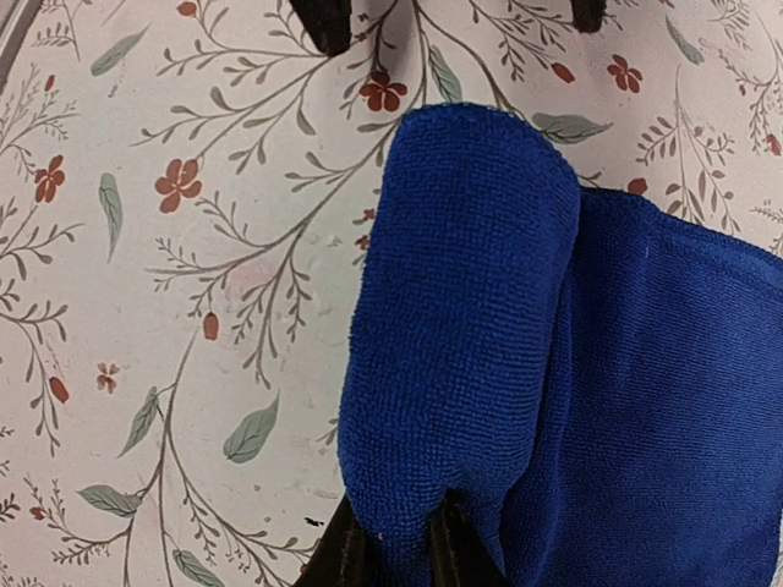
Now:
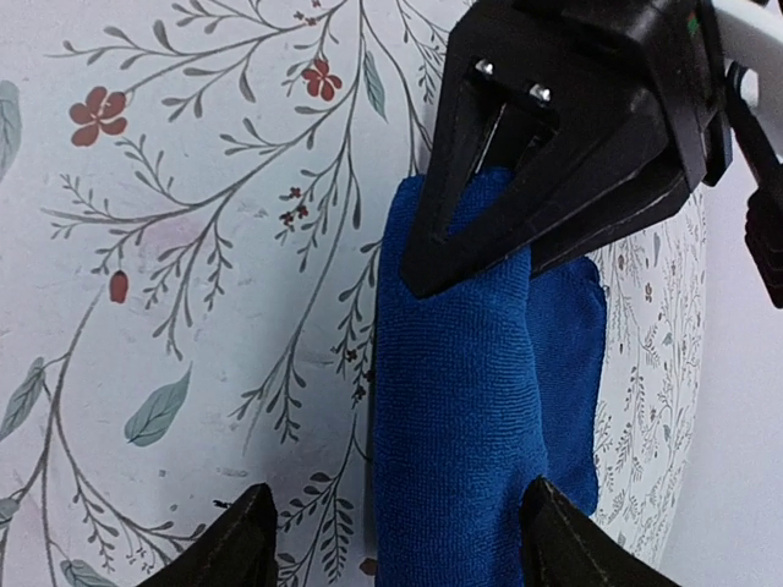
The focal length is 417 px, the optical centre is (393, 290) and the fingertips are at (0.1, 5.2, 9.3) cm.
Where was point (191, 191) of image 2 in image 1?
[264, 233]
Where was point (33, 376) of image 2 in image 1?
[150, 401]
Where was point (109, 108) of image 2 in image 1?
[185, 175]
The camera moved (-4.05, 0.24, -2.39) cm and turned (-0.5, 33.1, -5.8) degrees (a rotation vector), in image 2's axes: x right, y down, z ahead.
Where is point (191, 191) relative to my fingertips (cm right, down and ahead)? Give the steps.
In image 1: (264, 233)
Lens distortion: large, but it mostly cancels out here
Corrected for the turn = (264, 233) rotated by (0.5, -33.1, 5.8) degrees = (-97, 165)
Disparity in x = -97 - 191 = -288 px
Pixels from centre = -97 - 393 = -490 px
Depth = (focal length × move right - pixels from centre × move ahead) / disparity = (417 × (-4.05) - (-490) × (-2.39)) / (-288) = (-1688.85 - 1171.1) / (-288) = -2859.95 / (-288) = 9.9 cm
Right of the camera ≈ -5.3 cm
Down from the camera ≈ -2.6 cm
Offset = (right, down, depth) - fingertips = (-5.3, -2.6, 9.9) - (0.1, 5.2, 9.3) = (-5.4, -7.8, 0.6) cm
If I closed now, would that point be between the fingertips? no
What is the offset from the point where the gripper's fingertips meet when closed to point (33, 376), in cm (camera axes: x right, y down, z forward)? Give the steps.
In image 1: (150, 401)
Lens distortion: large, but it mostly cancels out here
Corrected for the turn = (150, 401) rotated by (0.5, -33.1, 5.8) degrees = (-463, 431)
Disparity in x = -463 - 33 = -496 px
Pixels from centre = -463 - 393 = -856 px
Depth = (focal length × move right - pixels from centre × move ahead) / disparity = (417 × (-4.05) - (-856) × (-2.39)) / (-496) = (-1688.85 - 2045.84) / (-496) = -3734.69 / (-496) = 7.5 cm
Right of the camera ≈ -8.9 cm
Down from the camera ≈ 2.1 cm
Offset = (right, down, depth) - fingertips = (-8.9, 2.1, 7.5) - (0.1, 5.2, 9.3) = (-9.0, -3.1, -1.8) cm
If I closed now, would that point be between the fingertips? no
